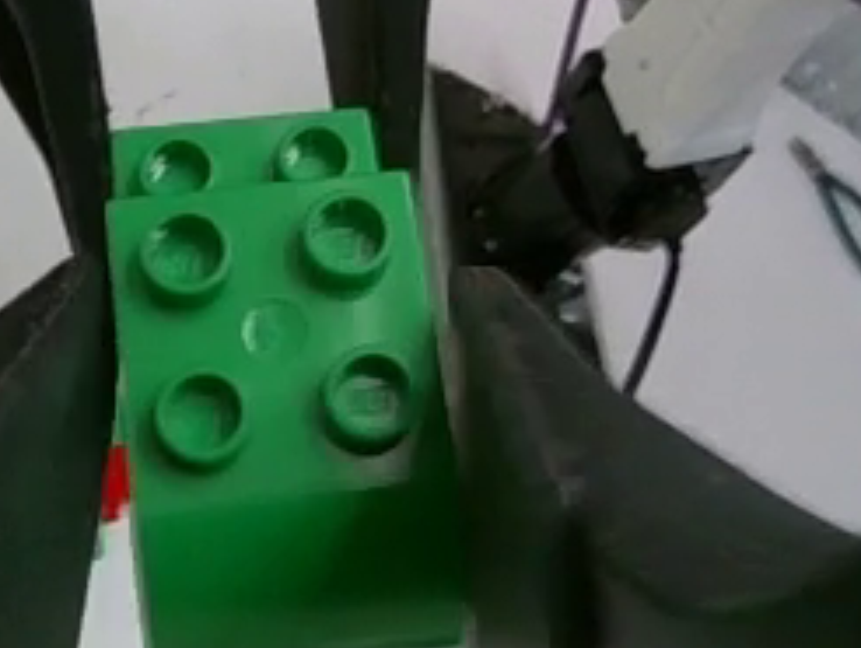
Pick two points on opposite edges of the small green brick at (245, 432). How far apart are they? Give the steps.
True span ≈ 3.0 cm
Opposite edges: (132, 447), (441, 407)
Apparent span = √((441 - 132)² + (447 - 407)²) = 312 px
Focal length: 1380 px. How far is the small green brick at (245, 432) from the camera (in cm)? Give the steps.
Distance = focal length · true span / apparent span = 1380 · 3.0 / 312 = 13.3 cm
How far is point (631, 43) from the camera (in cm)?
59.8
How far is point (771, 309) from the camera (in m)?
0.910
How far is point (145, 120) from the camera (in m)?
0.602
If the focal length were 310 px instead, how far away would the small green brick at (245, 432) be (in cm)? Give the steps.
Distance = focal length · true span / apparent span = 310 · 3.0 / 312 = 3.0 cm
